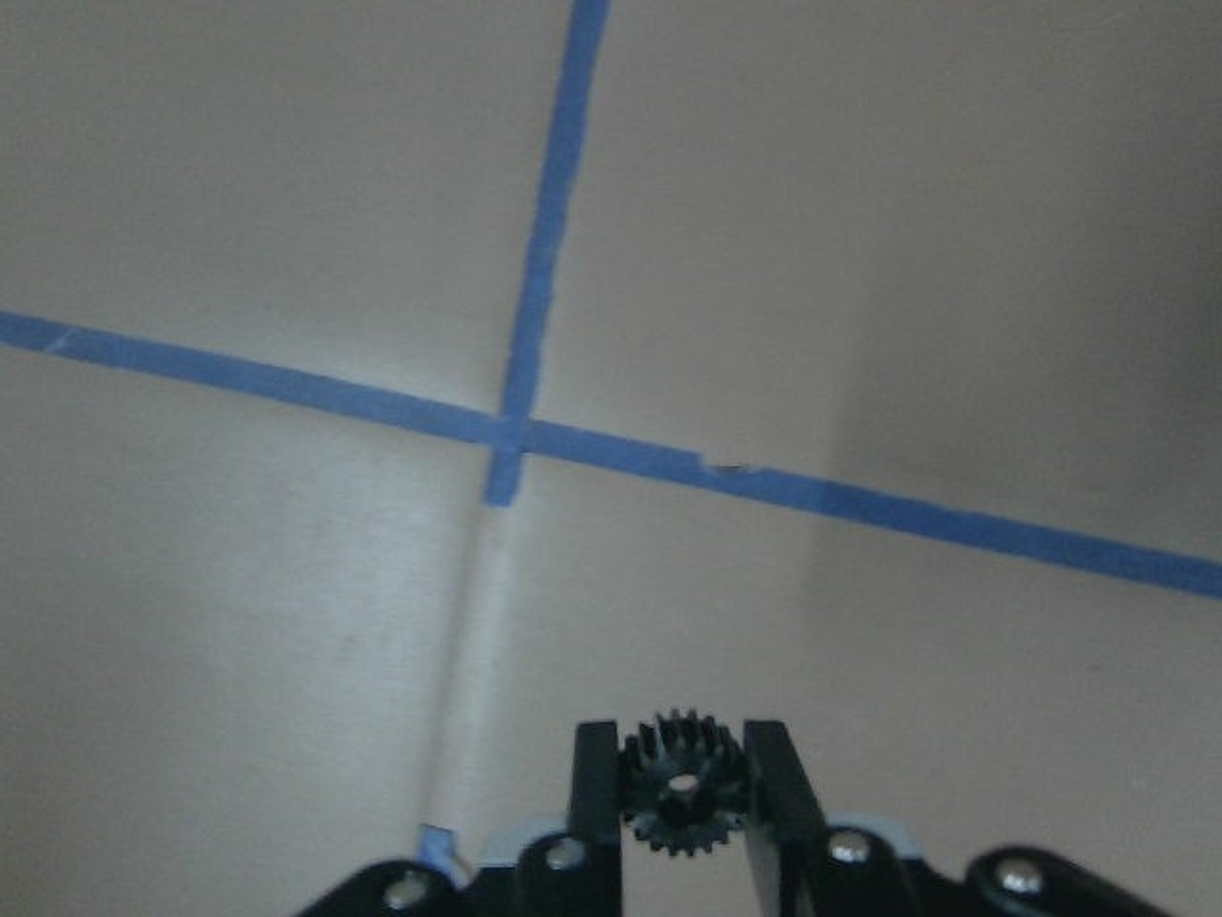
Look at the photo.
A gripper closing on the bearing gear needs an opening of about 1.9 cm.
